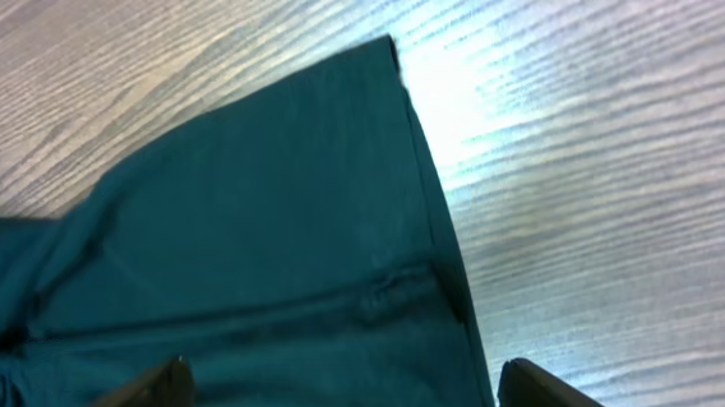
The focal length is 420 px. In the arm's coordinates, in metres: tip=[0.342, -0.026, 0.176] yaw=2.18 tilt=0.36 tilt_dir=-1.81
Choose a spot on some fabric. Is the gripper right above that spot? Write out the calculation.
Fabric: at (250, 255)
Spot straight below the gripper: (415, 238)
Error right in the image ≈ -0.120 m
Error up in the image ≈ -0.020 m
Image right, in the arm's axes = (cos(yaw), sin(yaw)) = (cos(2.18), sin(2.18)) = (-0.572, 0.820)
Image up, in the arm's axes = (-sin(yaw), cos(yaw)) = (-0.820, -0.572)
Move = error right × image right + error up × image up = -0.120 × (-0.572, 0.820) + (-0.020) × (-0.820, -0.572) = (0.085, -0.087) m
Goal = tip + move = (0.342, -0.026) + (0.085, -0.087) = (0.427, -0.113) m
Distance to move = √(0.085² + (-0.087)²) = 0.122 m
Lined up (within 0.02 m)? 0.122 ≥ 0.02, so no
